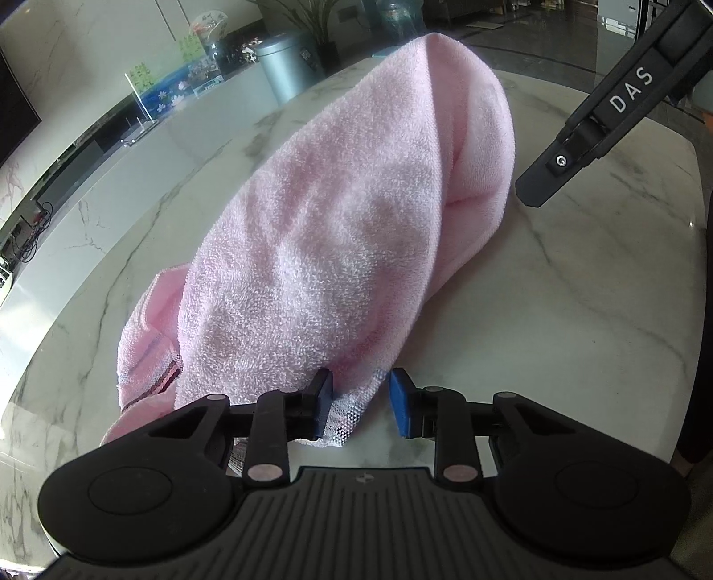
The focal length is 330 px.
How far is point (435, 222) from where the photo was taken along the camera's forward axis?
0.144 m

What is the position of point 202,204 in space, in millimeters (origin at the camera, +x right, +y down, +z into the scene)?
(-163, -94, 303)

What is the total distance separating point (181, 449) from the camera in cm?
6.0

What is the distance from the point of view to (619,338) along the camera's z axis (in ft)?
0.463

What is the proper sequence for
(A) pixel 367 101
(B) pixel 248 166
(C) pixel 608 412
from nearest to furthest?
(C) pixel 608 412, (A) pixel 367 101, (B) pixel 248 166

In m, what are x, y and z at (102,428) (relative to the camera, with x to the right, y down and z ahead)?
(-0.205, 0.105, 0.186)

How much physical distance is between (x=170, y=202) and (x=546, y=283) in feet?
1.254

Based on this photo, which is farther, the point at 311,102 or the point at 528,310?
the point at 311,102

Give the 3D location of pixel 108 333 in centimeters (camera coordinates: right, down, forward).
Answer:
(-23.3, 3.5, 23.8)

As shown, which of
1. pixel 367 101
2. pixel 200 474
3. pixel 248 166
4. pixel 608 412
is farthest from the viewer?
pixel 248 166

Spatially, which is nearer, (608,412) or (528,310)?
(608,412)

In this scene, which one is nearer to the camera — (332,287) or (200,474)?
(200,474)

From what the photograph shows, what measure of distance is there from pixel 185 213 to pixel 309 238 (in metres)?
0.240

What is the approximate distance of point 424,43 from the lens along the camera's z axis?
0.150 meters

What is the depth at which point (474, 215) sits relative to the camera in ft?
0.569

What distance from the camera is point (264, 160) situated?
319 mm

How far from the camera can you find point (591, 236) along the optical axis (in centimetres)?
18.0

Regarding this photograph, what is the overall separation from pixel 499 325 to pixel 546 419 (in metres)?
0.096

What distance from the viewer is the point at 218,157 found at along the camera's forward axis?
357mm

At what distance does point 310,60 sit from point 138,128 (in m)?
0.787

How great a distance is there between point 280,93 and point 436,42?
127.4 cm

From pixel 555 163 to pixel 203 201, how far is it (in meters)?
0.313

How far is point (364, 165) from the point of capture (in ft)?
0.487
